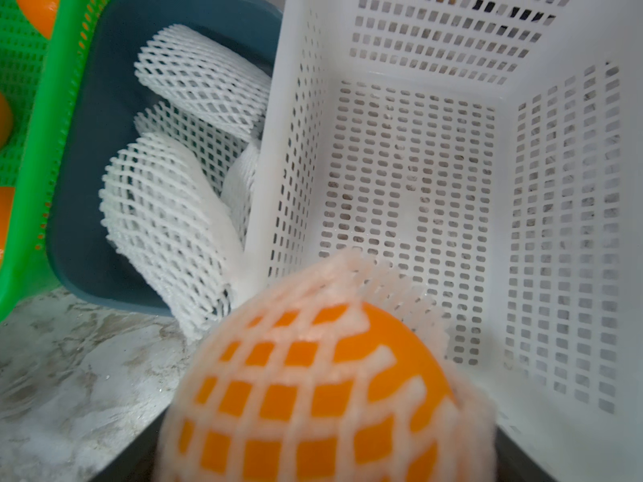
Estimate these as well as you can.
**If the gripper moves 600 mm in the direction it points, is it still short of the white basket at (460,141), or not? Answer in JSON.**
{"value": false}

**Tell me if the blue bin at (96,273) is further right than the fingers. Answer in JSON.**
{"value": false}

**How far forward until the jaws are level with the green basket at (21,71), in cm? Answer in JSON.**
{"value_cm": 23.7}

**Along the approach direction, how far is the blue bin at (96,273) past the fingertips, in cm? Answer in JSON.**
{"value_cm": 11.5}

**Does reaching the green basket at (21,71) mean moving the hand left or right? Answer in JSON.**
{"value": "left"}

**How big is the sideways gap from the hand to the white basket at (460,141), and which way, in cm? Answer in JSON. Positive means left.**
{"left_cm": -14.6}

